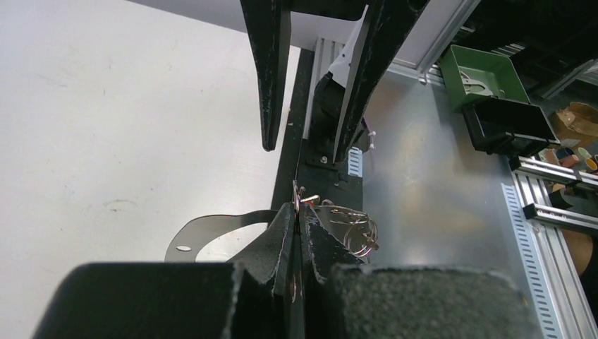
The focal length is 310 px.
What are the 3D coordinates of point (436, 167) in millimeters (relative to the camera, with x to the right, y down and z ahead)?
(291, -10, 660)

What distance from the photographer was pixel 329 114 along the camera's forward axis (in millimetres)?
563

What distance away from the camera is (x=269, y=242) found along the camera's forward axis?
0.313 feet

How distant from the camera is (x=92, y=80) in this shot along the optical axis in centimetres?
57.1

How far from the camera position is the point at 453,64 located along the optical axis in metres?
0.78

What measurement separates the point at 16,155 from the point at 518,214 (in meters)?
0.93

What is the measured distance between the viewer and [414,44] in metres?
0.77

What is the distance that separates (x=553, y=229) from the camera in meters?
0.65

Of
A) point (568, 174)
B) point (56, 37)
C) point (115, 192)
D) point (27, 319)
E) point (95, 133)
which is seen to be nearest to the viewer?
point (27, 319)

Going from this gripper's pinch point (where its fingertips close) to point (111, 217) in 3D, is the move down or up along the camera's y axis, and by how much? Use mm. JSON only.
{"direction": "down", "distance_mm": 50}

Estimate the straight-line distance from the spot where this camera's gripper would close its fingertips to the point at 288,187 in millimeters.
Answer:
404

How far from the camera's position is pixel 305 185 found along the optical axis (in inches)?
22.05

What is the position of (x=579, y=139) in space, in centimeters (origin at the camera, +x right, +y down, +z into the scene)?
(183.2, -21.7, 199.9)

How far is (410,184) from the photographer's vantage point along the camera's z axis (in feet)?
2.03

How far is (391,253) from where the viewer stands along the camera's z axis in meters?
0.53

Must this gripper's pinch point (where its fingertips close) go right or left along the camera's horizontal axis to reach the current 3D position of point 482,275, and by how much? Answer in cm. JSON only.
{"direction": "right", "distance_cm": 2.1}

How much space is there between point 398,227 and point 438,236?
0.08m

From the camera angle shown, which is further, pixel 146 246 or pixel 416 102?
pixel 416 102

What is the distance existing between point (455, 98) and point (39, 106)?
87.1cm

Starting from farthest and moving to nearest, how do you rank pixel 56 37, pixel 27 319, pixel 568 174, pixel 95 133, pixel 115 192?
pixel 568 174, pixel 56 37, pixel 95 133, pixel 115 192, pixel 27 319

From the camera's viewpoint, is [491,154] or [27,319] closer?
[27,319]

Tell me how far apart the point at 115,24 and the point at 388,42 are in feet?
2.44

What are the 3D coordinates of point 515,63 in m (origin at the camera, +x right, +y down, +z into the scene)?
(1.213, -0.621, 1.725)

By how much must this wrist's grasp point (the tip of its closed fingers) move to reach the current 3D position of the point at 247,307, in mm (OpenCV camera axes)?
(-6, -1, -110)

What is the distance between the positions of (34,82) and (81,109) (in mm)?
103

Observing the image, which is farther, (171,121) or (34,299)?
(171,121)

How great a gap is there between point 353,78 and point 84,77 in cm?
62.8
